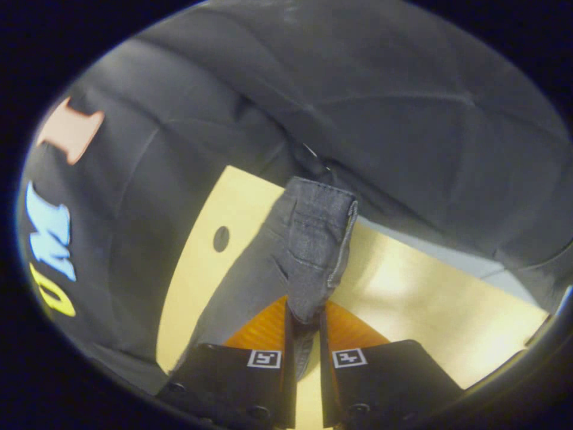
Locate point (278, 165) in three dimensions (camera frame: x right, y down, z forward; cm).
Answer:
(-2.8, -17.9, 59.5)

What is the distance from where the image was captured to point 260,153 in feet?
1.712

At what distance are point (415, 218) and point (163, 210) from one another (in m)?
0.814

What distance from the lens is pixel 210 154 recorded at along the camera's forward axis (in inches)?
17.22

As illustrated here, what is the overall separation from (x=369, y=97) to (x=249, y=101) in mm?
299

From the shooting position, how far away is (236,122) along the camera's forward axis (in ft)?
1.382

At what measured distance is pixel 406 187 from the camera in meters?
0.426

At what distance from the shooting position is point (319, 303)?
0.118 metres

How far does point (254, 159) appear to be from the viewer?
0.523 metres

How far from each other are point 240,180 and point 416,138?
337mm

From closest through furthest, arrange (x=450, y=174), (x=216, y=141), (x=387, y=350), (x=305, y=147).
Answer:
(x=387, y=350) < (x=450, y=174) < (x=216, y=141) < (x=305, y=147)

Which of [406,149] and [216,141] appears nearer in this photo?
[406,149]

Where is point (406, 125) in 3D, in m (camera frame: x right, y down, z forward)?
(0.207, -0.182, 0.254)

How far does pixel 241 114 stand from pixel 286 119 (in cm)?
11.9

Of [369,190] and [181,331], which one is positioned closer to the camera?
[181,331]

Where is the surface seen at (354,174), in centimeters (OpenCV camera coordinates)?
(21.3, -14.5, 56.2)

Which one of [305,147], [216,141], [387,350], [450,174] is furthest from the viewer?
[305,147]

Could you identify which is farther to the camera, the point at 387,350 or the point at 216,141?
the point at 216,141

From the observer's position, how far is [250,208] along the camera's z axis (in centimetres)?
27.2

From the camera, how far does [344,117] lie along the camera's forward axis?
1.032 ft

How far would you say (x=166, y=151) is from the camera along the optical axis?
36.9 cm

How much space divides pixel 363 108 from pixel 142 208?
53.4cm

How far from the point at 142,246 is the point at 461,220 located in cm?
91.7
